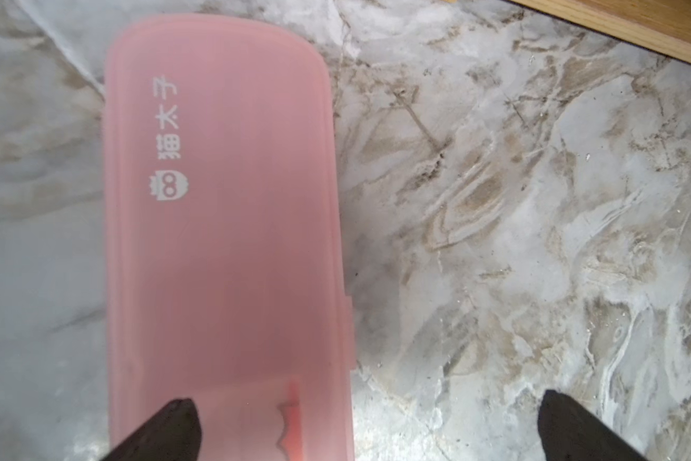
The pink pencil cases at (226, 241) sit 6.7 cm from the gripper's fingertips.
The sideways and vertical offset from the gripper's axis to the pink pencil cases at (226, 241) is 4.7 cm to the left and 2.8 cm up.
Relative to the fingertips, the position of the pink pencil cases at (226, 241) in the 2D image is higher.
